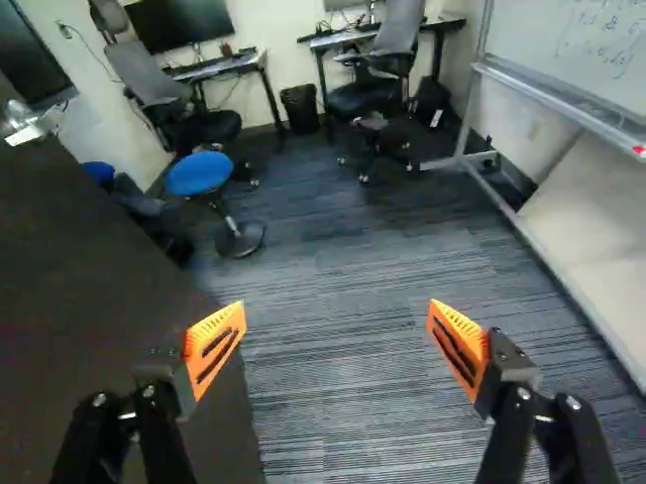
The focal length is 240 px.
Checking the door at (x=92, y=271) against point (x=381, y=170), the one with less depth is the door at (x=92, y=271).
The camera is separated from point (x=112, y=270) by 52 centimetres.
The real-world distance between point (x=481, y=133) and the door at (x=92, y=271) is approximately 236 centimetres.
Along the optical axis, point (x=372, y=20) is offset behind point (x=79, y=135) by 50 centimetres.
The distance from the camera to point (x=343, y=410) is 89 centimetres.
The z-distance from the camera to point (x=481, y=133) is 186 centimetres.
The distance between the lens and point (x=436, y=123) is 218 centimetres.
